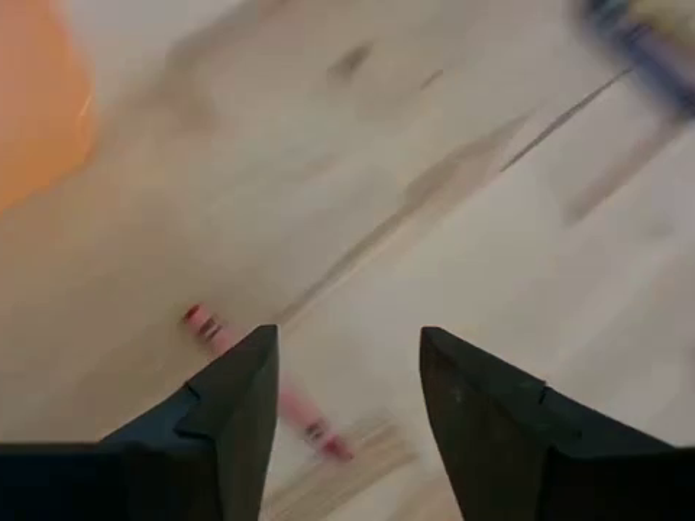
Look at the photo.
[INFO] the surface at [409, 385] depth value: 0.212 metres.
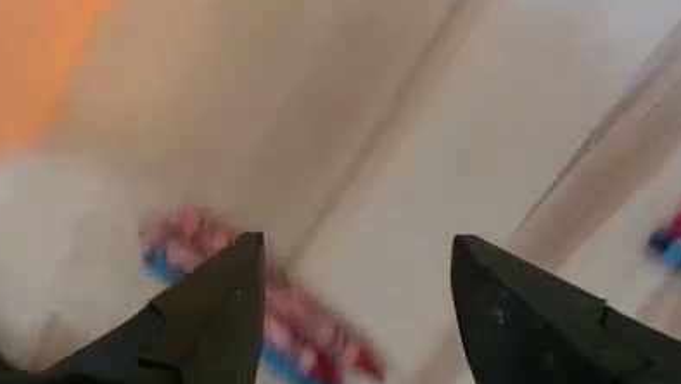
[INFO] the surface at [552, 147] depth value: 0.174 metres.
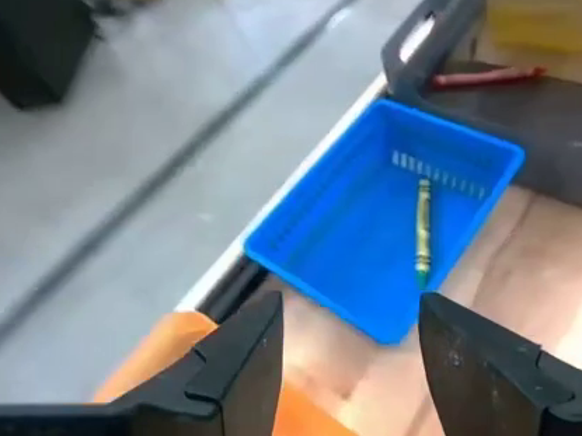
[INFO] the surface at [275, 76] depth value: 1.852 metres.
